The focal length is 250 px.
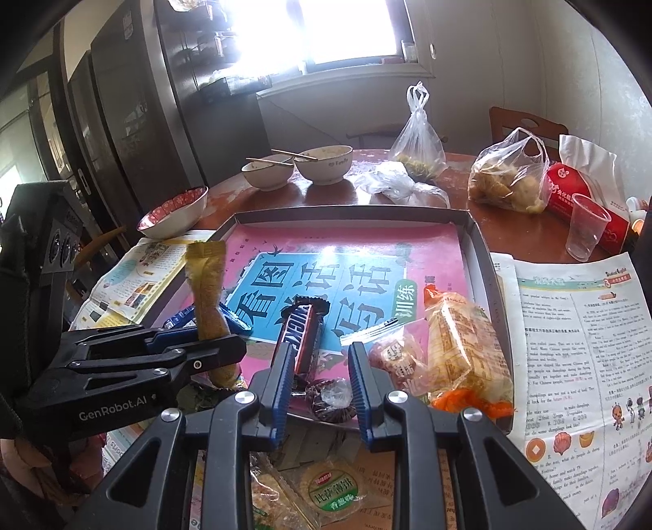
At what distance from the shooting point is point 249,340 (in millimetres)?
201

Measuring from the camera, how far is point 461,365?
103 millimetres

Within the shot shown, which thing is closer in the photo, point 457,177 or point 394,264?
point 394,264

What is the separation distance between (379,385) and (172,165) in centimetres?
101.0

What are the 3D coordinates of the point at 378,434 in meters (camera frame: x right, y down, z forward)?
(0.017, 0.046, 0.066)

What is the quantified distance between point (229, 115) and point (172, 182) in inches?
15.86

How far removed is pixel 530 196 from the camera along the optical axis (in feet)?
0.851

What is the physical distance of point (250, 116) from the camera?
101.3 centimetres

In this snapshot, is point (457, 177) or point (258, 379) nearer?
point (258, 379)

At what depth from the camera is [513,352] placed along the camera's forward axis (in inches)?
5.85

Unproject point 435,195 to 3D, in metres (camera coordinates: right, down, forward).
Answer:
(0.137, -0.110, 0.270)

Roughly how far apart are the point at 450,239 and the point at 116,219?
68.21 inches

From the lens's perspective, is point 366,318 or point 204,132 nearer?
point 366,318

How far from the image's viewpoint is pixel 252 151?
1096mm

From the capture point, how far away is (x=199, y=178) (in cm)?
82.9

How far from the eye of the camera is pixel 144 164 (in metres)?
0.773

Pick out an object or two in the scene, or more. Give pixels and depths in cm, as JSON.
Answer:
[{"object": "small dark cellophane-wrapped sweet", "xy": [331, 400], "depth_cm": 11.8}]

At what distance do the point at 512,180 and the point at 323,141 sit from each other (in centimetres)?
112.1
